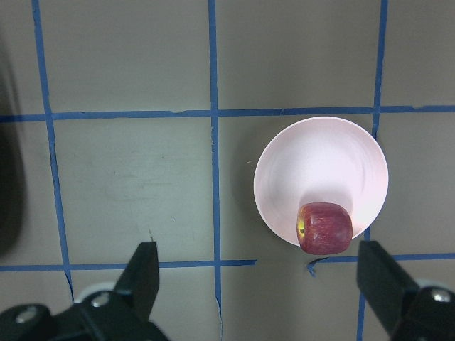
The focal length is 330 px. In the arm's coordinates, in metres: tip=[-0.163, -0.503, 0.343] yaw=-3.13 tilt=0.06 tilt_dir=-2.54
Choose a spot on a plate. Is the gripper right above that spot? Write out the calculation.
Plate: pixel (324, 159)
Spot straight below the gripper: (235, 156)
Error right in the image: about 0.131 m
Error up in the image: about -0.008 m
Image right, in the arm's axes = (cos(yaw), sin(yaw)) = (cos(-3.13), sin(-3.13)) = (-1.000, -0.012)
Image up, in the arm's axes = (-sin(yaw), cos(yaw)) = (0.012, -1.000)
Move = error right * image right + error up * image up = 0.131 * (-1.000, -0.012) + (-0.008) * (0.012, -1.000) = (-0.131, 0.006) m
Goal = tip + move = (-0.163, -0.503) + (-0.131, 0.006) = (-0.294, -0.497) m
Length of the move = sqrt((-0.131)^2 + 0.006^2) = 0.131 m
Lined up (within 0.02 m)? 0.131 >= 0.02, so no
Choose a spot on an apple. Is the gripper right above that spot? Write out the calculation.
Apple: pixel (324, 224)
Spot straight below the gripper: (235, 156)
Error right in the image: about 0.114 m
Error up in the image: about -0.083 m
Image right, in the arm's axes = (cos(yaw), sin(yaw)) = (cos(-3.13), sin(-3.13)) = (-1.000, -0.012)
Image up, in the arm's axes = (-sin(yaw), cos(yaw)) = (0.012, -1.000)
Move = error right * image right + error up * image up = 0.114 * (-1.000, -0.012) + (-0.083) * (0.012, -1.000) = (-0.115, 0.082) m
Goal = tip + move = (-0.163, -0.503) + (-0.115, 0.082) = (-0.278, -0.421) m
Length of the move = sqrt((-0.115)^2 + 0.082^2) = 0.141 m
Lined up (within 0.02 m)? 0.141 >= 0.02, so no
